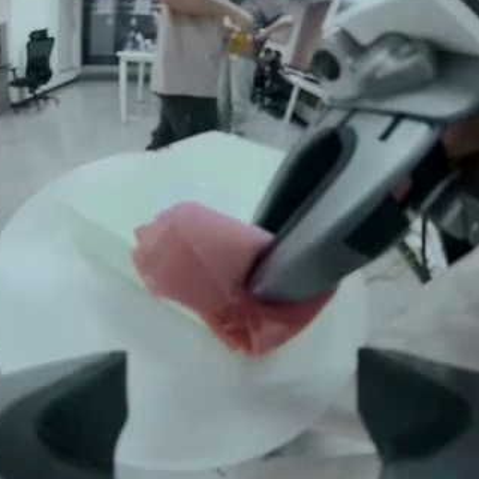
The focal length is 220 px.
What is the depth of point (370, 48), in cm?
8.6
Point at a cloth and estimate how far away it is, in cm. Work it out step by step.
Location: (204, 273)
Endpoints: (197, 315), (258, 228)
Size in pixels = √((258 - 197)² + (315 - 228)²) = 106 px
True size ≈ 5.7 cm
Depth = focal length · true size / size in pixels = 220 · 5.7 / 106 = 11.8 cm
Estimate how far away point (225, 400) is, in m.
0.159
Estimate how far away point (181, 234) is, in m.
0.103
